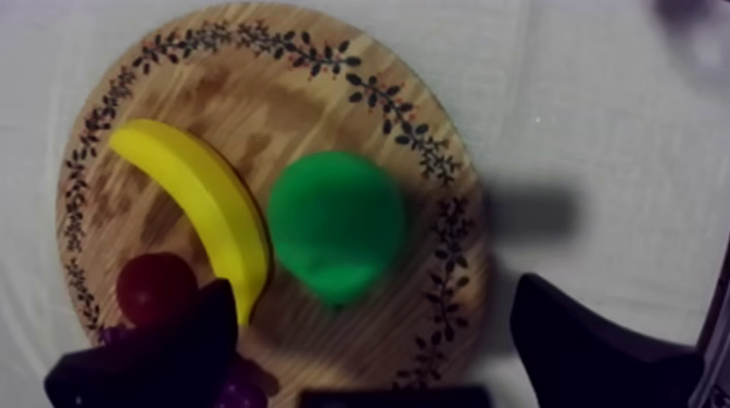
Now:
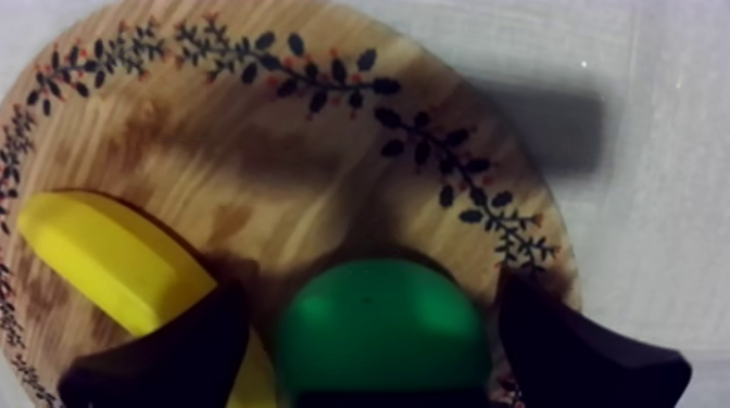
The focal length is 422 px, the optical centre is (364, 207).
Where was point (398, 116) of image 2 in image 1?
[359, 78]
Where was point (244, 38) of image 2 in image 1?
[278, 33]
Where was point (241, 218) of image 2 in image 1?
[264, 144]
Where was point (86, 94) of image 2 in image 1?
[175, 62]
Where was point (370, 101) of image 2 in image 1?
[344, 70]
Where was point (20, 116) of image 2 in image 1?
[125, 74]
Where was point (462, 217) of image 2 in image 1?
[396, 140]
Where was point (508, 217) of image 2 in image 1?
[426, 141]
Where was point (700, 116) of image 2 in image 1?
[583, 84]
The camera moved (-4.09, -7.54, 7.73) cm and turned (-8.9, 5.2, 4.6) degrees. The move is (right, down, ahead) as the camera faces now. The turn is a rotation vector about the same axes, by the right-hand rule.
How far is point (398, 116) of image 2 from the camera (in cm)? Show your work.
In image 1: (359, 78)
Lens distortion: small
Without the rotation = (359, 78) rotated by (8.9, -5.2, -4.6) degrees = (305, 3)
Parallax in y = 3 − 116 = -113 px
Pixels from centre = 3 − 207 = -204 px
Depth = (focal length × move down − pixels from centre × move ahead) / parallax = (422 × (-7.54) − (-204) × 7.73) / (-113) = (-3181.88 − (-1576.92)) / (-113) = -1604.96 / (-113) = 14.2 cm
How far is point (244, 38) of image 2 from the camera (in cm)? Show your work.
In image 1: (278, 33)
Lens distortion: too large to triangulate
Estimated depth ≈ 13.1 cm
